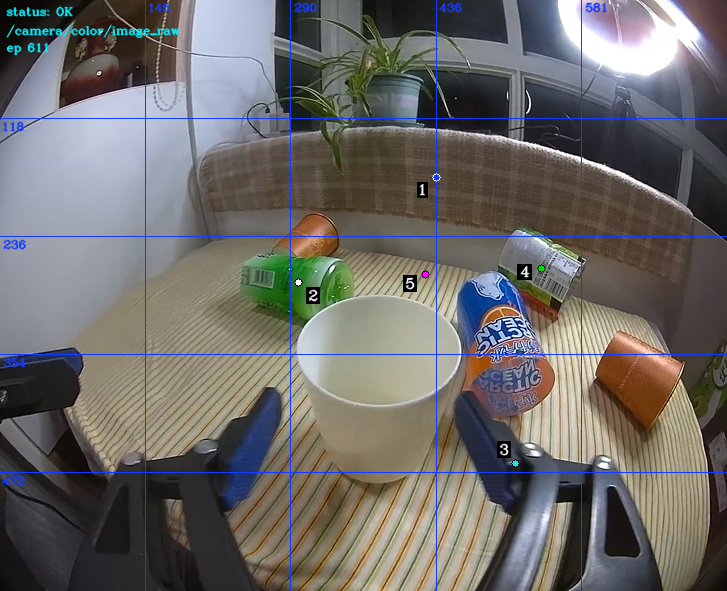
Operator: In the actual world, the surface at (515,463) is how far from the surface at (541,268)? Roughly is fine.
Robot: 268 mm
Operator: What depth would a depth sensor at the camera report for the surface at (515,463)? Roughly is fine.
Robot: 66 mm
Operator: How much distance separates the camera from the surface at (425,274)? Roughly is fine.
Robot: 369 mm
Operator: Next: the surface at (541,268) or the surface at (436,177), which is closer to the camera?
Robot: The surface at (541,268)
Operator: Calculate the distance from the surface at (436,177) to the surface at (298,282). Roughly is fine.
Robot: 240 mm
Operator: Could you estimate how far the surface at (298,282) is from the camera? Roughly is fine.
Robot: 253 mm
